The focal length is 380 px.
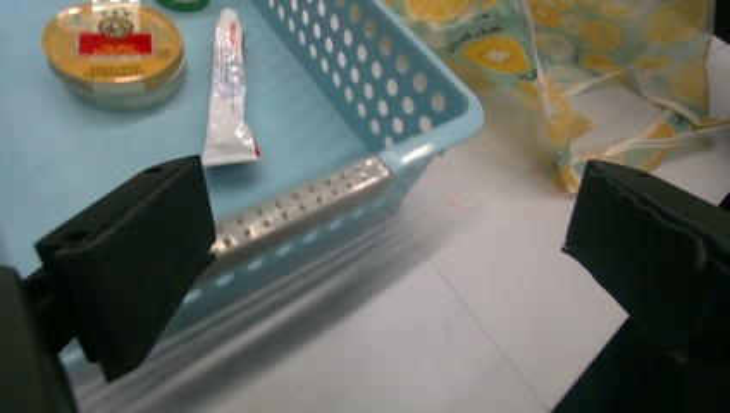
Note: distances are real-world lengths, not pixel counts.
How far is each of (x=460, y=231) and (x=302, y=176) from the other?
10.5 centimetres

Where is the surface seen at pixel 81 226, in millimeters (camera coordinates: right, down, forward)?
(-45, 3, 59)

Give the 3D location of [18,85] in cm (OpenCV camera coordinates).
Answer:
(-20.2, -7.1, 21.6)

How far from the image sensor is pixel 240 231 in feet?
0.375

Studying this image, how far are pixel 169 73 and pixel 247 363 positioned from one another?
16.9 centimetres

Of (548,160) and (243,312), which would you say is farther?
(548,160)

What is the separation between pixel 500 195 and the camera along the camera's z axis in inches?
10.33

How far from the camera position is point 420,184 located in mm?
251

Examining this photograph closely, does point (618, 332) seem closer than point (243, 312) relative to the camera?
No

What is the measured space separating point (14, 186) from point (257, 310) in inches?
5.37

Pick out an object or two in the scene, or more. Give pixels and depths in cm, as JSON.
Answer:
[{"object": "tube", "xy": [229, 95], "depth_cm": 22.1}, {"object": "tin", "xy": [111, 45], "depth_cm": 21.3}]

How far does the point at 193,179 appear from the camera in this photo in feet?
0.262

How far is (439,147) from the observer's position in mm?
155

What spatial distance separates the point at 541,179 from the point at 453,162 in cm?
7.1

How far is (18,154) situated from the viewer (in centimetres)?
19.4

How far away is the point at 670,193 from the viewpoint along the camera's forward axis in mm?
71

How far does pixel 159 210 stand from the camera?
6.9cm

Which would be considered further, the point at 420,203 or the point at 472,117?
the point at 420,203
